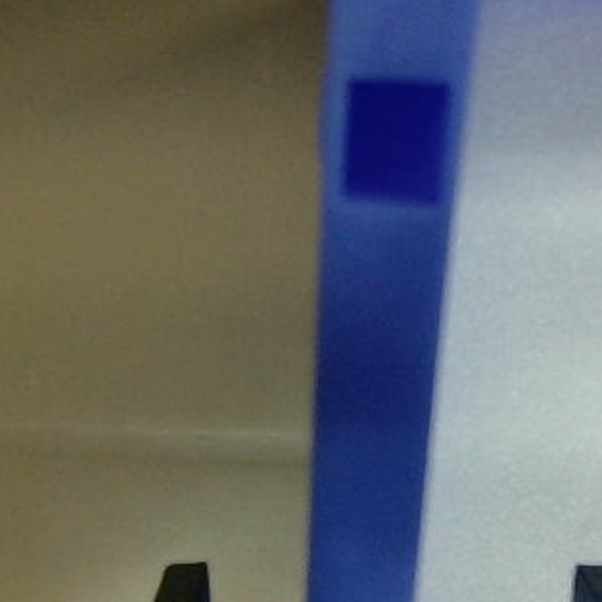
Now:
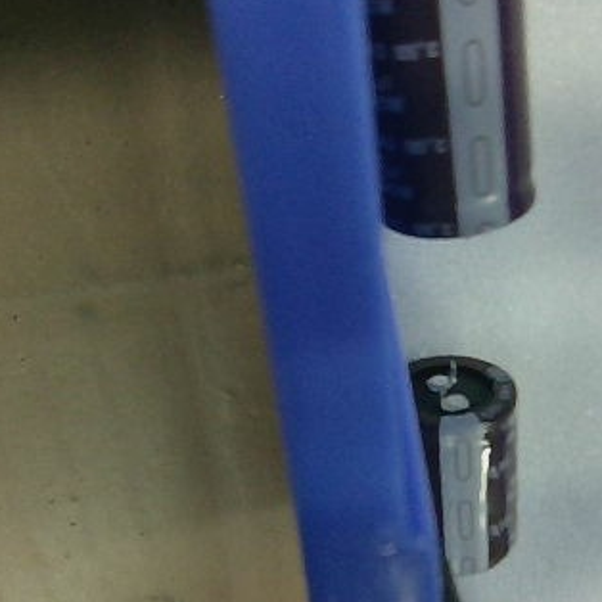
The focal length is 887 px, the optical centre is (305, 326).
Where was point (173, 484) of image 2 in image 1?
out of view
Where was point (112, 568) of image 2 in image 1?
out of view
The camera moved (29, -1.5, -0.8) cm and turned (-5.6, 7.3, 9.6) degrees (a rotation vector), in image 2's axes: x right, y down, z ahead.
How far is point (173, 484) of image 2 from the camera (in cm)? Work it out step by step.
In image 1: out of view, so can't triangulate
Estimated depth ~ 28.7 cm
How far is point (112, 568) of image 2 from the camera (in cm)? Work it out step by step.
In image 1: out of view, so can't triangulate
Estimated depth ~ 29.9 cm
